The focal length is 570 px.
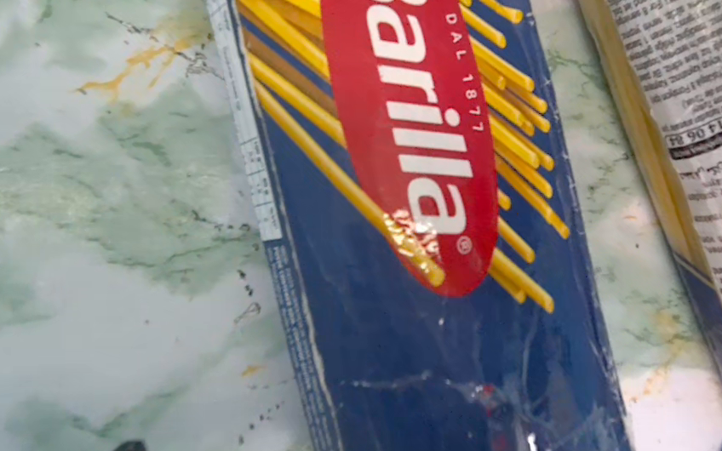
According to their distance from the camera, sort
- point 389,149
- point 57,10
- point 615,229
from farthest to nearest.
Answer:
point 615,229
point 57,10
point 389,149

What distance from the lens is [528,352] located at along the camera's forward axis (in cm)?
12.5

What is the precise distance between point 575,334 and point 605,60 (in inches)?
3.05

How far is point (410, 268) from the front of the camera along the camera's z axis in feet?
0.391

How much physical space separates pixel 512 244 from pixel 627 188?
6.6 centimetres

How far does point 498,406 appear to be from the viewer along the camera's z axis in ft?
0.404

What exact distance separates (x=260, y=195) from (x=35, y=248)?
57 mm

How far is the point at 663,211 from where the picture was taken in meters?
0.161

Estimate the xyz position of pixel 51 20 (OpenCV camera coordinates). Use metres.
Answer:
(-0.073, -0.047, 0.143)

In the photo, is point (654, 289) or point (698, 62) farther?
point (654, 289)

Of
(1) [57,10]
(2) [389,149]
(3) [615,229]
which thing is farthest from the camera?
(3) [615,229]

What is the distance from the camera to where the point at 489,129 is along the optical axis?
0.124m

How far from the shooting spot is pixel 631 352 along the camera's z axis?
170 millimetres

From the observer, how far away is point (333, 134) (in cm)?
11.7

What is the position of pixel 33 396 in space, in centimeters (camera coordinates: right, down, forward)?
(-7.3, 3.5, 14.8)

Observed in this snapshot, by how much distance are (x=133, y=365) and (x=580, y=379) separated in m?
0.105

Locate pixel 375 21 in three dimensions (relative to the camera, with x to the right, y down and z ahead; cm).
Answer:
(0.4, -4.0, 11.6)

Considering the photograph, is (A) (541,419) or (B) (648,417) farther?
(B) (648,417)

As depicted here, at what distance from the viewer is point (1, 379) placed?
14.7 centimetres

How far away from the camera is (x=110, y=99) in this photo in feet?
0.479

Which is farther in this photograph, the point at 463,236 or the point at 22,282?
the point at 22,282

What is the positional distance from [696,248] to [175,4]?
0.155m

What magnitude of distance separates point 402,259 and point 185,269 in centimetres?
6.1
